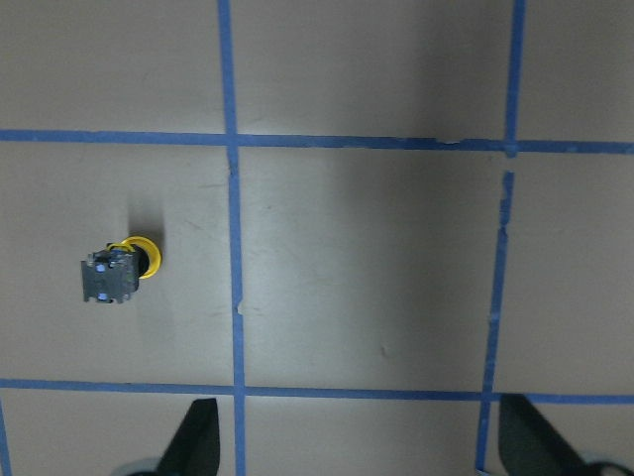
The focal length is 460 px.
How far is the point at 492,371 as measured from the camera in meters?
0.44

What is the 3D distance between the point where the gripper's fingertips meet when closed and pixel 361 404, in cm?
31.0

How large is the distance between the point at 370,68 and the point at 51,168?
28.9cm

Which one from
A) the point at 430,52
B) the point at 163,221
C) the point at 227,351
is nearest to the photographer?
the point at 430,52

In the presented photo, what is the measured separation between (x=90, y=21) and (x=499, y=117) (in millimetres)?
348

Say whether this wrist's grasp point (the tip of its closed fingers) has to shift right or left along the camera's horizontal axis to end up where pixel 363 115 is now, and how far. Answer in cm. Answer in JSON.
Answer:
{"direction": "right", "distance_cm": 2.4}

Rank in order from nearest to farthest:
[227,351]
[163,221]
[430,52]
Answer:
[430,52] < [163,221] < [227,351]

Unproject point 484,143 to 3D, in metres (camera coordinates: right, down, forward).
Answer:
(0.142, -0.083, 0.396)

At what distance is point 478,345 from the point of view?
0.44 metres

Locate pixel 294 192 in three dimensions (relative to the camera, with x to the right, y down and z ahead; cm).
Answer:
(-2.2, -4.2, 40.5)

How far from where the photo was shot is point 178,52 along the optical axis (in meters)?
0.38

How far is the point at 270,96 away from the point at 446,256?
0.21 m

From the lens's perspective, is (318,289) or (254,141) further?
(318,289)

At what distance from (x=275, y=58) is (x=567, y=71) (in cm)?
24.3

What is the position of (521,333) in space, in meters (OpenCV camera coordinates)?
(0.191, 0.089, 0.435)

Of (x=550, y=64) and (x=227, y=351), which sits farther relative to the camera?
(x=227, y=351)

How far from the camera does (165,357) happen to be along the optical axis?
0.44 metres

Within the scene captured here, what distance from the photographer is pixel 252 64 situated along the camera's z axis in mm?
381

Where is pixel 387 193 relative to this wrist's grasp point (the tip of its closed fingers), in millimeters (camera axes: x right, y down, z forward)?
(48, -98, 245)

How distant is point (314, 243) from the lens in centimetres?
41.5

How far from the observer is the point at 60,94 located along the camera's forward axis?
0.39 m

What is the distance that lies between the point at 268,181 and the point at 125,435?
0.29 metres

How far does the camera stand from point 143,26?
37.4 cm

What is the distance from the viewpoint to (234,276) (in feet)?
1.39

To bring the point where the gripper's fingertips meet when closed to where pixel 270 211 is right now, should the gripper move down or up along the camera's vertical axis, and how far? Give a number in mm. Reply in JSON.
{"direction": "up", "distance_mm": 83}

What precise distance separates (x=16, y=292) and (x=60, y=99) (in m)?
0.18

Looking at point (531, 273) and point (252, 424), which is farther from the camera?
point (252, 424)
